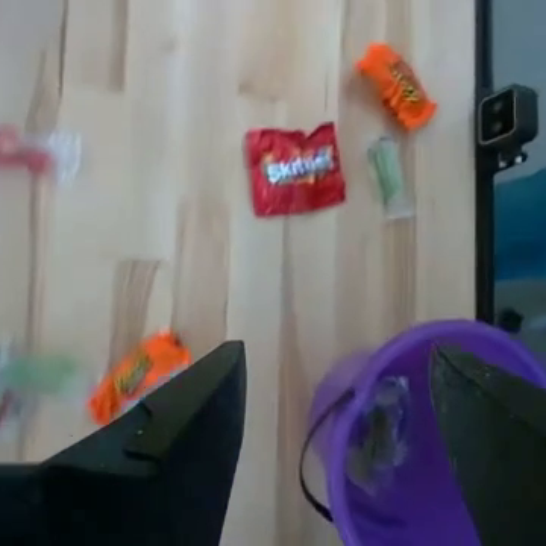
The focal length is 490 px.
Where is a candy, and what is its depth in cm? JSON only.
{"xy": [293, 158], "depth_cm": 39.7}
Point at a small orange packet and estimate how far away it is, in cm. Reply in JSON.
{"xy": [384, 67], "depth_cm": 42.1}
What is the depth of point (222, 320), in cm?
38.9
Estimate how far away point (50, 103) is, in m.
0.361
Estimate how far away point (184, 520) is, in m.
0.064
